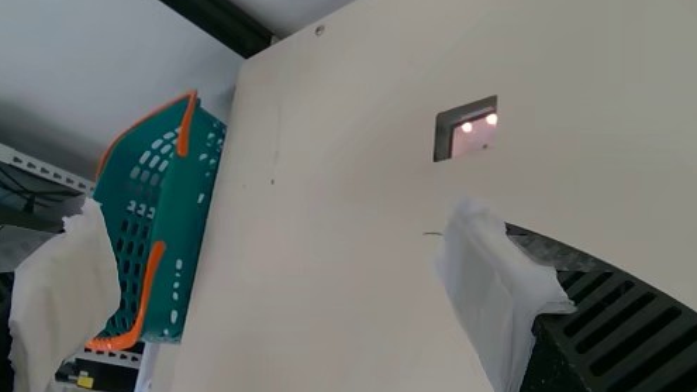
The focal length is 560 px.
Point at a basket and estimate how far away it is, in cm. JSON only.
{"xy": [162, 220], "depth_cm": 71.5}
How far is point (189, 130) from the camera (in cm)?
76.5
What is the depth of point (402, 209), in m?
0.511
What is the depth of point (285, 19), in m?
0.786
